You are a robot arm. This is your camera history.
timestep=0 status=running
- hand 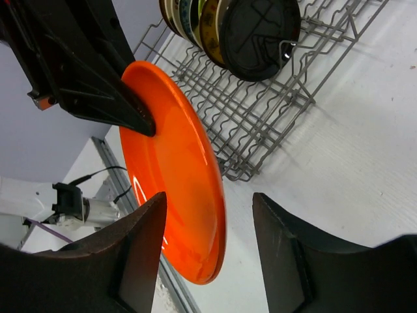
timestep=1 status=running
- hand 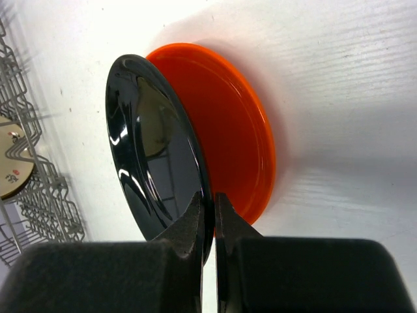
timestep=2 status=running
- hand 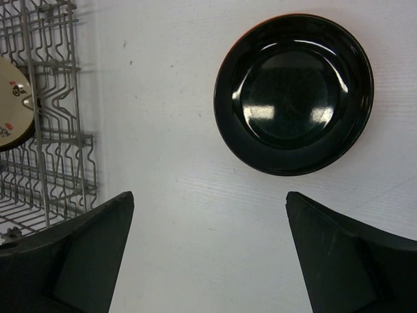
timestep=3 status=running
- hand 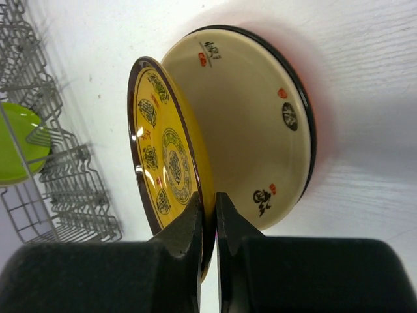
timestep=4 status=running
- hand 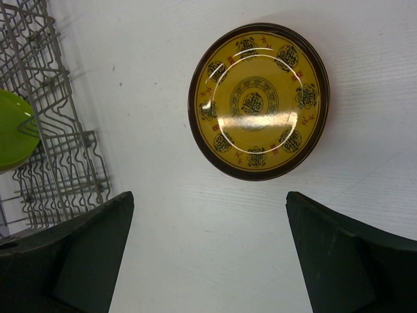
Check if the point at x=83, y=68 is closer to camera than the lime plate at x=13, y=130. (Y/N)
Y
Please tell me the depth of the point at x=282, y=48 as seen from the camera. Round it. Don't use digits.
twenty-three centimetres
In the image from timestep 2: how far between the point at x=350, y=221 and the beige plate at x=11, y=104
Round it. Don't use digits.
fifty-two centimetres
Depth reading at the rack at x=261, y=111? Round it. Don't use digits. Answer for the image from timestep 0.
forty-six centimetres
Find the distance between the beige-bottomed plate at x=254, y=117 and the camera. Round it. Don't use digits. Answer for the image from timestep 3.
eighteen centimetres
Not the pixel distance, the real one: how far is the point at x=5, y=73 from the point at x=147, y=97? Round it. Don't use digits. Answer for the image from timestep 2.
twenty-seven centimetres
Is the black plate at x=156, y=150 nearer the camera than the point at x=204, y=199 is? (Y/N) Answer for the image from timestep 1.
N
